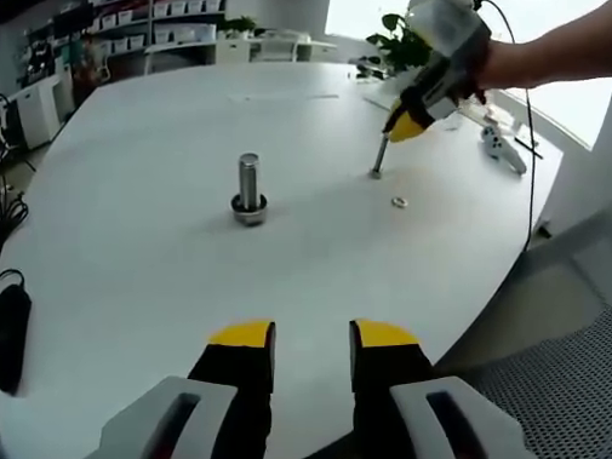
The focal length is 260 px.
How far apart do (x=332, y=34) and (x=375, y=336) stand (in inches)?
202.83

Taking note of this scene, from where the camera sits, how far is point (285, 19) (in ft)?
13.14

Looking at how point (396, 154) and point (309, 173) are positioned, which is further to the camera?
point (396, 154)

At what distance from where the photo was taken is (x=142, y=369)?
0.14 meters

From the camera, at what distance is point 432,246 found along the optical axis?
260mm

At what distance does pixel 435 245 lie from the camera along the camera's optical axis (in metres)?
0.26

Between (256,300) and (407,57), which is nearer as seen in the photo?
(256,300)

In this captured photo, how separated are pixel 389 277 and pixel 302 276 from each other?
0.263 feet

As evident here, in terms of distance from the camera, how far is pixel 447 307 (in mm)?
205

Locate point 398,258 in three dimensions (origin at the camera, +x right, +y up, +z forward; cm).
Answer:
(9.1, -3.0, 24.4)

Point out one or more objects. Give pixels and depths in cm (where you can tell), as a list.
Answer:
- grey mesh chair (584, 326)
- large round white table (148, 277): 19.2 cm
- potted plant (396, 35): 75.7 cm

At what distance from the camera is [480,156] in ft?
1.63

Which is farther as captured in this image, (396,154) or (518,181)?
(518,181)

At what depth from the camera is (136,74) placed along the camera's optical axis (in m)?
3.49

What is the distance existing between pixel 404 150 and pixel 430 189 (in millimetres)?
121

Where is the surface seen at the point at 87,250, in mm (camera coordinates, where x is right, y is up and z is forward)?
(-226, -27, 195)

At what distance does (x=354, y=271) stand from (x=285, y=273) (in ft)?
0.20

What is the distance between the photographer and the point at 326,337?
7.09 inches
